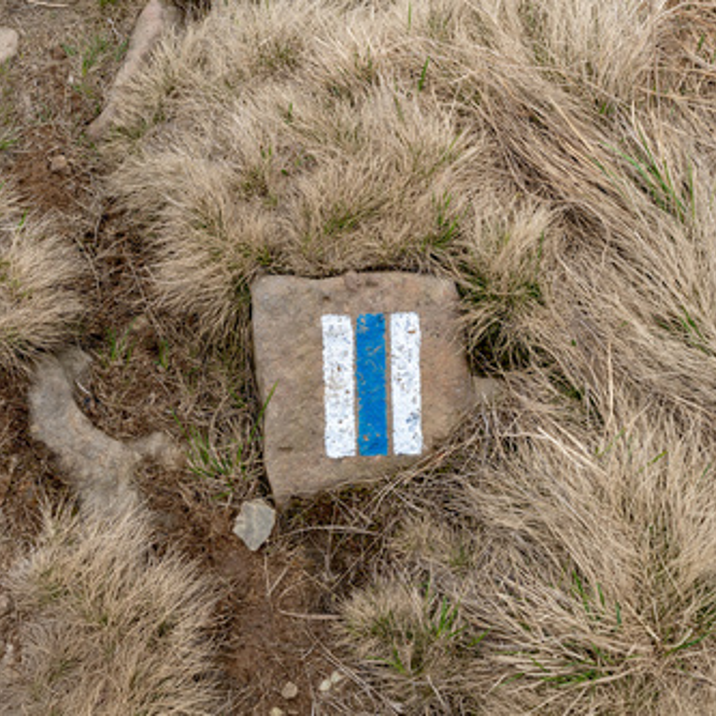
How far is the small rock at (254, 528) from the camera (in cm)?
221.7
